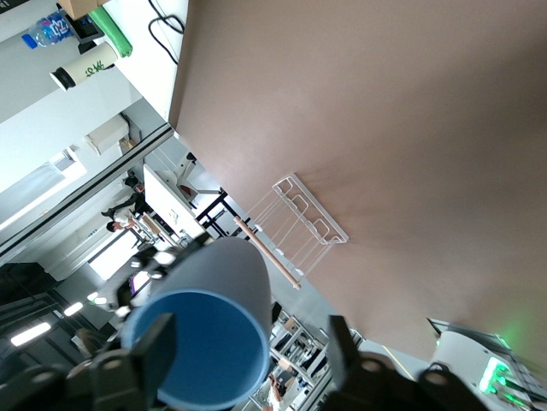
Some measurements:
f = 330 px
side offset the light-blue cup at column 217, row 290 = Left: 20 mm
